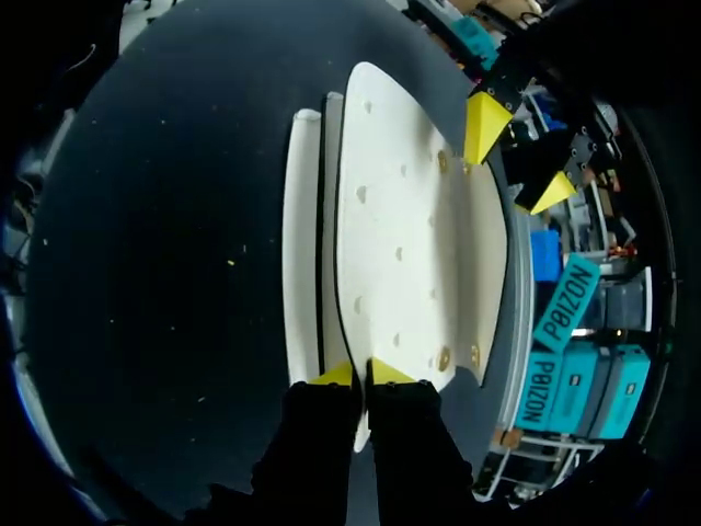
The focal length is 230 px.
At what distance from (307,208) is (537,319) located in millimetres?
910

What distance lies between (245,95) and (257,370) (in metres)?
0.169

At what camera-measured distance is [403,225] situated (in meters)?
0.126

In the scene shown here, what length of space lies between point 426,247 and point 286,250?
0.086m

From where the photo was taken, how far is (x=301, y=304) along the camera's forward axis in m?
0.133

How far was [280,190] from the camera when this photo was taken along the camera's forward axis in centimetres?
12.4

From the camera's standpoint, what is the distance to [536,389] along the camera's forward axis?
64.7 cm

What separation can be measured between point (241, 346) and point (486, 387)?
0.393 m

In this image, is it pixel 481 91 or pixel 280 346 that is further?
pixel 280 346

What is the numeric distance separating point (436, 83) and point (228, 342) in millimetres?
446

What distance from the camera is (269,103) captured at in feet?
0.379

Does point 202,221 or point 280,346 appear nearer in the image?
point 202,221

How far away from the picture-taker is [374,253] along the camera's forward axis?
108mm

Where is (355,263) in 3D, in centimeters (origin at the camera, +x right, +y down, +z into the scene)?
(-0.3, -0.4, 9.9)

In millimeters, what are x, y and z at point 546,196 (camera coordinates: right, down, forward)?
(114, -47, 105)

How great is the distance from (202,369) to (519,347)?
0.951 meters

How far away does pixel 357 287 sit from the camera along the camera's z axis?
10.0cm

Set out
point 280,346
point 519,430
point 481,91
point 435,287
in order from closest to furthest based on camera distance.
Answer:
point 481,91, point 280,346, point 435,287, point 519,430

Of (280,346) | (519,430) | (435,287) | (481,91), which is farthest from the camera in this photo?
(519,430)

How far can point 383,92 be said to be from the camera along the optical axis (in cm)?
10.9

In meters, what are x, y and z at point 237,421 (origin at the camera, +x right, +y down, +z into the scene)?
(-0.070, 0.083, 0.096)

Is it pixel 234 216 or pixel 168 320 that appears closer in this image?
pixel 168 320

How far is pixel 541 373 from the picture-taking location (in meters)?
0.645
